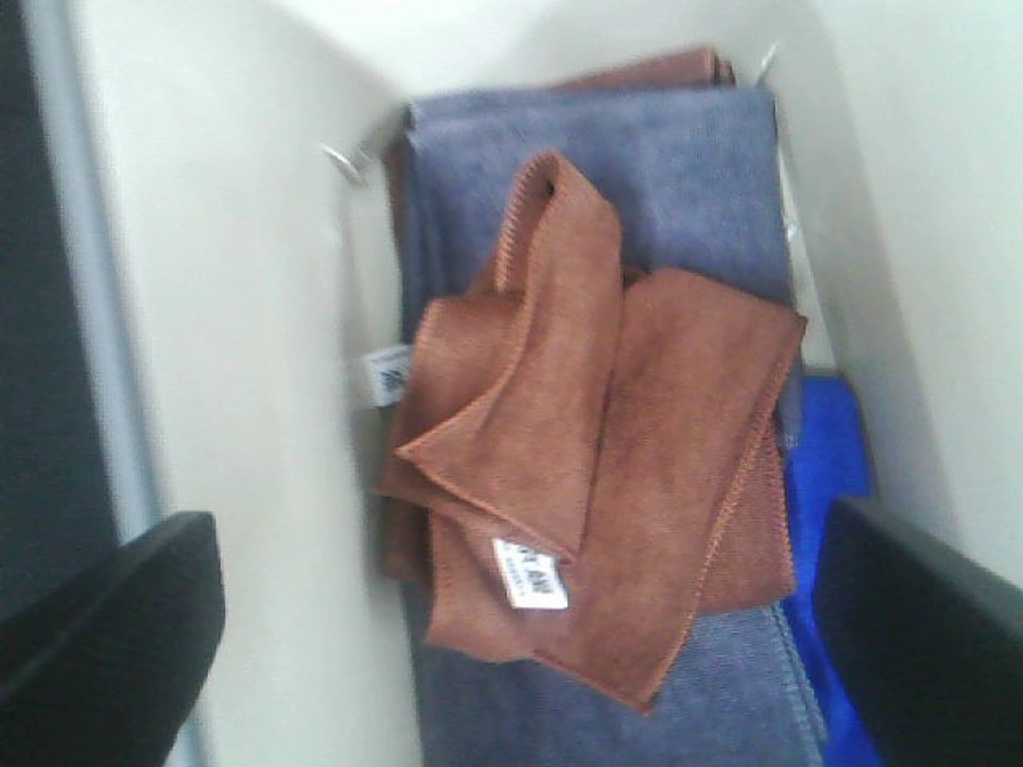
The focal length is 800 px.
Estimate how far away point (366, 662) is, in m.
0.331
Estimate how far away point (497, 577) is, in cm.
30.1
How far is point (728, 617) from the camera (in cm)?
32.6
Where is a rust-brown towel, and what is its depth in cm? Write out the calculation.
Position in the image: (584, 422)
Endpoints: (416, 344), (785, 592)
Span in the image = sqrt((785 - 416)**2 + (592 - 344)**2) = 445 px
True span ~ 17.5 cm
Distance = focal length * true span / span in the image = 800 * 17.5 / 445 = 31.5 cm
